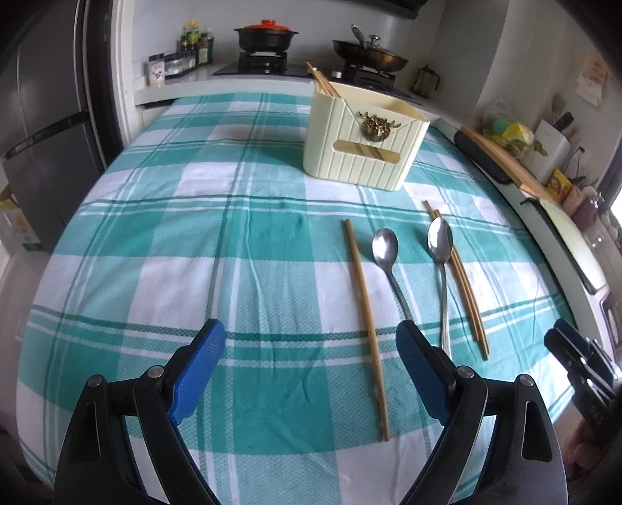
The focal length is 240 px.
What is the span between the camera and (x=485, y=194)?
433mm

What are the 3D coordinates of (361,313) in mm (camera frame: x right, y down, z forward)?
(48, 52, 213)

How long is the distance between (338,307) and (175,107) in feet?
2.19

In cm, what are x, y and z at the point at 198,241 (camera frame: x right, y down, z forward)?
(-11.7, -1.7, 23.4)

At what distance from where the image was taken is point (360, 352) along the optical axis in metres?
0.19

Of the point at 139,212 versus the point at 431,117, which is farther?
the point at 431,117

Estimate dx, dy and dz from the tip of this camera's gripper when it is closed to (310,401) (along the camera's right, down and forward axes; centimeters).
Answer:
(0.1, 7.4, 2.8)

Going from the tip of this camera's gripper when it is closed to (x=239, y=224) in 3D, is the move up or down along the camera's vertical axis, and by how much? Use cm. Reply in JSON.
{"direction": "up", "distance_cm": 7.1}

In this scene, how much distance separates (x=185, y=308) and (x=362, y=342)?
158mm

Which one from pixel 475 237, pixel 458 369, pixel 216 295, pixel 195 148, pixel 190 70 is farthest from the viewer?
pixel 190 70

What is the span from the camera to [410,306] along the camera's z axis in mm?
225

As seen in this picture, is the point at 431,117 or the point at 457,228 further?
the point at 431,117

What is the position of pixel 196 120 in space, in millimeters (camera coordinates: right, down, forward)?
(-254, -309, 435)

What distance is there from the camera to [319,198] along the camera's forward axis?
1.008ft

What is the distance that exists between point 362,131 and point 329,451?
34.0 cm

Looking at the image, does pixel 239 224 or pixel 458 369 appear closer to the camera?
pixel 458 369

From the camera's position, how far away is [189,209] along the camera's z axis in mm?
260

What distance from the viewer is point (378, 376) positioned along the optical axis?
174 millimetres

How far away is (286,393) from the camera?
0.523 feet

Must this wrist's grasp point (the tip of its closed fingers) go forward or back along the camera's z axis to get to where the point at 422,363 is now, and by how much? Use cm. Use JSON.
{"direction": "back", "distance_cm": 4.8}

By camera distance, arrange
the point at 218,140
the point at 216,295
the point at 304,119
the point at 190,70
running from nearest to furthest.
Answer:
the point at 216,295
the point at 218,140
the point at 304,119
the point at 190,70

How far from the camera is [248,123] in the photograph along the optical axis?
44.2cm

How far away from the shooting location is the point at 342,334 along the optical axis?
0.650ft

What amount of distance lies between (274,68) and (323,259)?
0.84m

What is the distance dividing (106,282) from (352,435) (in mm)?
267

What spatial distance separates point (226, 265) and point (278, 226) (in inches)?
2.99

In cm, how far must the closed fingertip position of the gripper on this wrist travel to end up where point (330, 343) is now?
7.4
